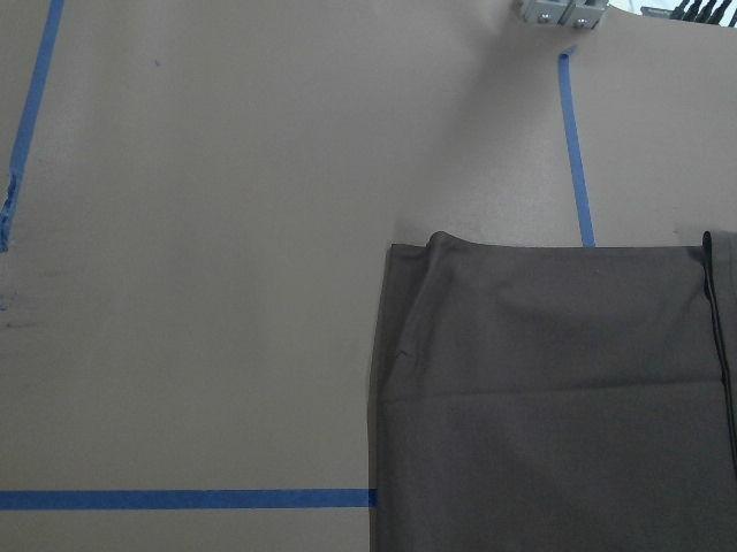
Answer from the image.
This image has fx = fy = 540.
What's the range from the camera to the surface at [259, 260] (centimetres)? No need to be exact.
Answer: Approximately 36 centimetres
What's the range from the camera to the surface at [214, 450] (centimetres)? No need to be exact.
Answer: Approximately 31 centimetres
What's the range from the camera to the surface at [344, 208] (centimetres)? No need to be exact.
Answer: Approximately 38 centimetres
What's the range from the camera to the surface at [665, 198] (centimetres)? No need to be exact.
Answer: Approximately 42 centimetres
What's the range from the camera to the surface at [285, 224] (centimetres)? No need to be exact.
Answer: Approximately 37 centimetres
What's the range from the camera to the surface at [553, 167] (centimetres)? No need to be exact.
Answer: Approximately 41 centimetres
